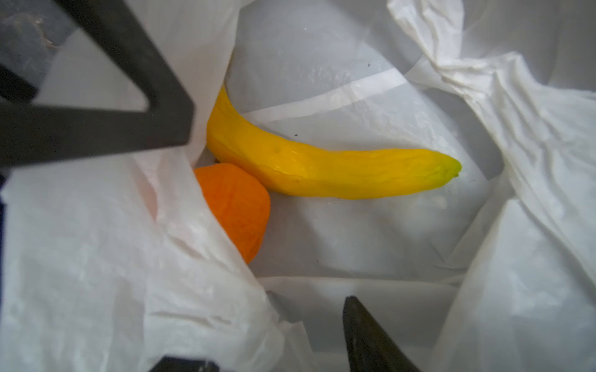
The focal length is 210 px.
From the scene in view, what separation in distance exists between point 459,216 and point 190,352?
0.165 metres

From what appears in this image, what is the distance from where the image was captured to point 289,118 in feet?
0.514

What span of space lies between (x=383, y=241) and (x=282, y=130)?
0.100 m

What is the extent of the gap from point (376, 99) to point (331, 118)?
3.7 centimetres

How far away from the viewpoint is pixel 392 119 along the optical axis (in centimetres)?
15.2

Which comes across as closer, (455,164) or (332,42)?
(455,164)

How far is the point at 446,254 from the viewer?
0.134 metres

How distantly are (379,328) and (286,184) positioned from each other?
0.250ft

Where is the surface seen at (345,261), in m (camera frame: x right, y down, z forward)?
(0.039, 0.046, 0.135)

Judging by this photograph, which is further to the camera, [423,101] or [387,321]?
[423,101]

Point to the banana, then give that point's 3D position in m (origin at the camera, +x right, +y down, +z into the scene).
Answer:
(322,170), at (0.021, -0.008, 0.119)

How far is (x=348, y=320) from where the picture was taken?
8.6cm

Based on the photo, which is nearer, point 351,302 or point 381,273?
point 351,302

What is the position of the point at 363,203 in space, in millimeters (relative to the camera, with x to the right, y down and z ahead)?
(53, 11, 143)

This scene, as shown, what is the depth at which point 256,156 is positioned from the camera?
0.122m

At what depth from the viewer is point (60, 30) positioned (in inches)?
7.14

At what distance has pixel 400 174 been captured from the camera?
4.75 inches

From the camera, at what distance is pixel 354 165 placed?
0.121 meters
